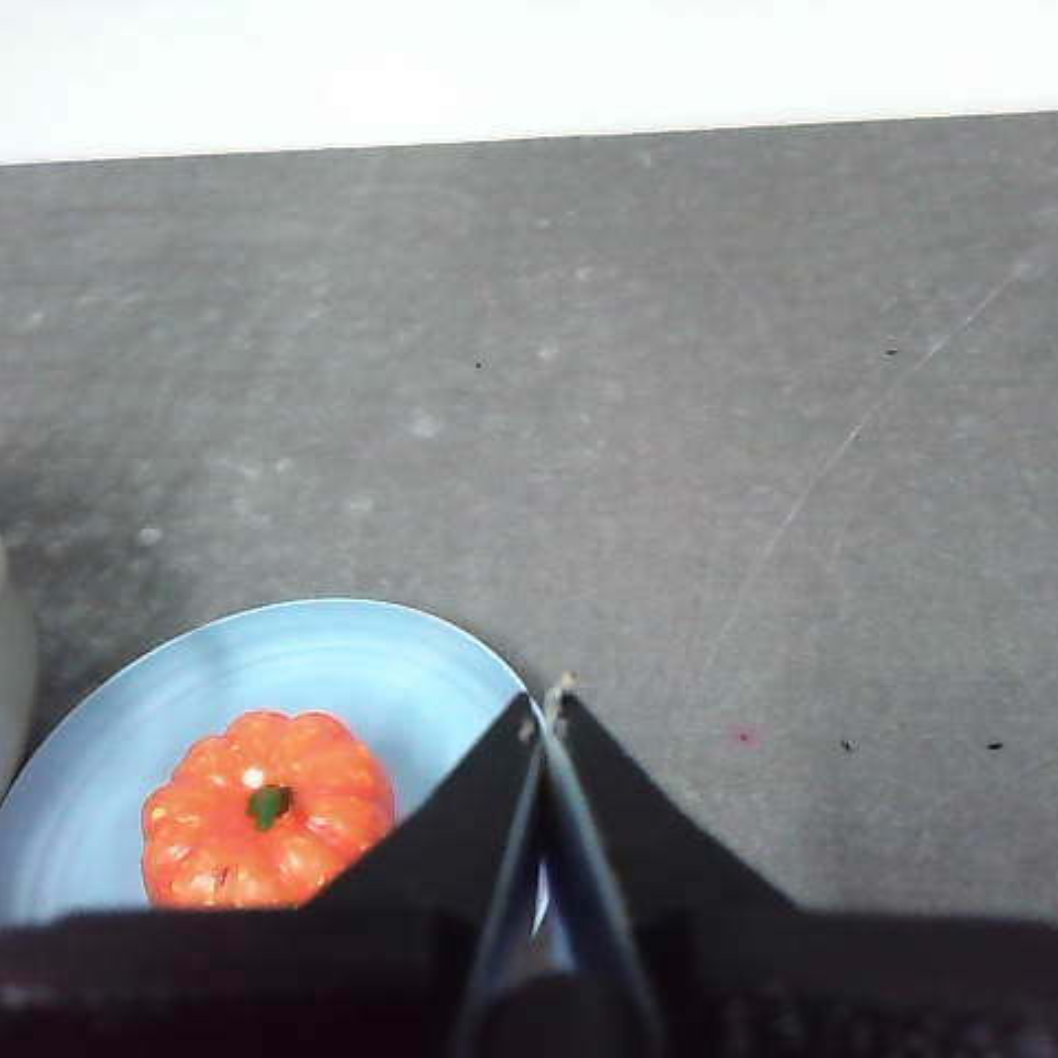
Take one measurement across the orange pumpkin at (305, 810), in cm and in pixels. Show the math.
Physical size ~ 7.5 cm
Edges: (144, 810), (393, 810)
Size in pixels = 393 - 144 = 249 px
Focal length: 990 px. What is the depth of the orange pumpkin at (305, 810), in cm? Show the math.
Depth = focal length * physical size / size in pixels = 990 * 7.5 / 249 = 29.8 cm
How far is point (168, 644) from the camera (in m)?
0.39
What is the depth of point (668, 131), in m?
0.73
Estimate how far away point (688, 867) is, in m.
0.08
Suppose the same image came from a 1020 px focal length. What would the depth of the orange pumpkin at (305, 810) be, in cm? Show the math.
Depth = focal length * physical size / size in pixels = 1020 * 7.5 / 249 = 30.7 cm
